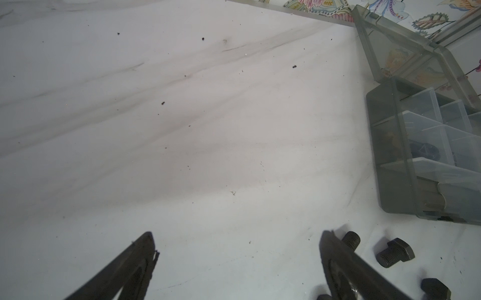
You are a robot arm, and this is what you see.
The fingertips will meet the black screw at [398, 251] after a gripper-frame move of 20.3 centimetres right, 12.0 centimetres down and 7.1 centimetres forward.
